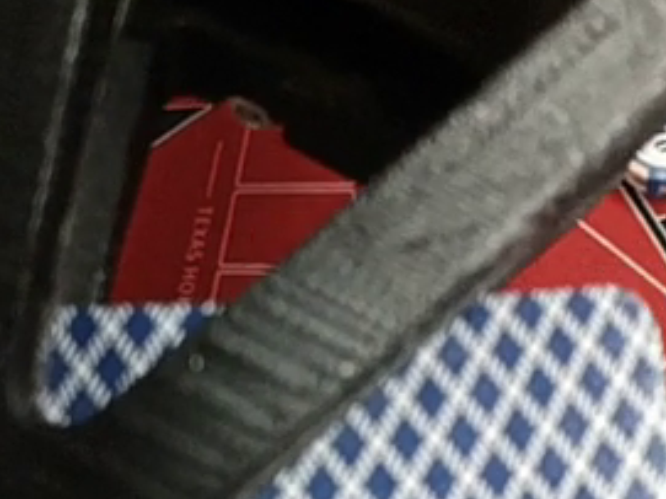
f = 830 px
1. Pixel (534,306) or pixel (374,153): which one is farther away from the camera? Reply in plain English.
Pixel (374,153) is the farther one.
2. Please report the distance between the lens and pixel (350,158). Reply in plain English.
The camera is 9.5cm from pixel (350,158).
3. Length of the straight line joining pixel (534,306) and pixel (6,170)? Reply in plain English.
4.0cm
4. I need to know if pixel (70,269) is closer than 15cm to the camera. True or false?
true
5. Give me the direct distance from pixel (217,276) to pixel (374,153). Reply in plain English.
I'd say 20.2cm.
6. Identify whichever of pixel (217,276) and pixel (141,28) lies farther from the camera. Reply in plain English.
Pixel (217,276) sits farther back.
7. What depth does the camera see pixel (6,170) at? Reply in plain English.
Pixel (6,170) sits about 5.5cm away.
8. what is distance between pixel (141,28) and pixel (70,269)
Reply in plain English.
3.3cm
